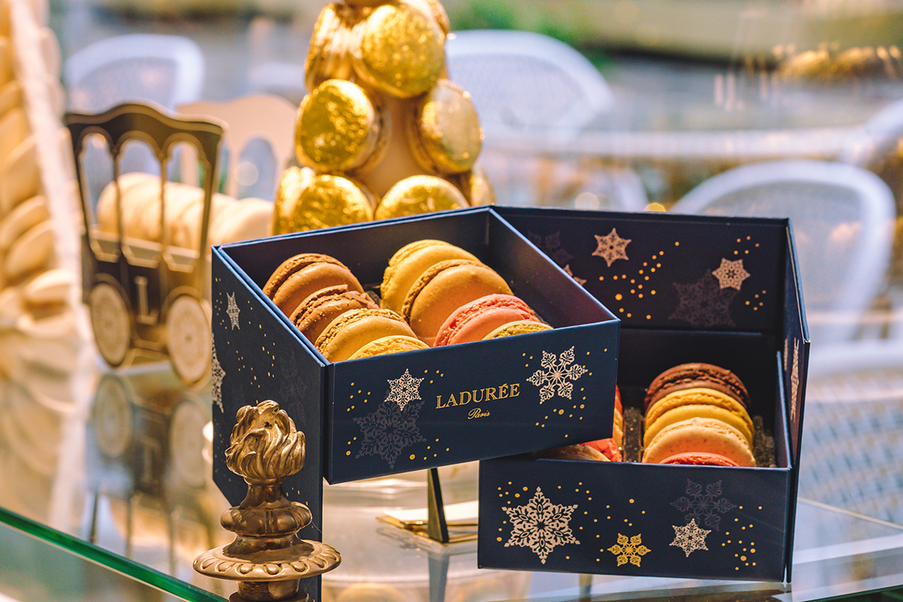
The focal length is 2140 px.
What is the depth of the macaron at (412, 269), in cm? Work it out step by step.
Opposite edges: (381, 307), (471, 253)
True size: about 4.5 cm
Size in pixels = sqrt((471 - 381)^2 + (307 - 253)^2) = 105 px
Depth = focal length * true size / size in pixels = 2140 * 4.5 / 105 = 91.7 cm
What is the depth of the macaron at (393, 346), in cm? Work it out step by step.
Opposite edges: (348, 358), (428, 346)
True size: about 3.2 cm
Size in pixels = sqrt((428 - 348)^2 + (358 - 346)^2) = 81 px
Depth = focal length * true size / size in pixels = 2140 * 3.2 / 81 = 84.5 cm
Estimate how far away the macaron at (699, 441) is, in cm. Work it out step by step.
Opposite edges: (643, 455), (755, 460)
True size: about 4.6 cm
Size in pixels = sqrt((755 - 643)^2 + (460 - 455)^2) = 112 px
Depth = focal length * true size / size in pixels = 2140 * 4.6 / 112 = 87.9 cm
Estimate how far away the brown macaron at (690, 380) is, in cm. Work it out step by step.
Opposite edges: (643, 400), (750, 397)
True size: about 4.7 cm
Size in pixels = sqrt((750 - 643)^2 + (400 - 397)^2) = 107 px
Depth = focal length * true size / size in pixels = 2140 * 4.7 / 107 = 94.0 cm
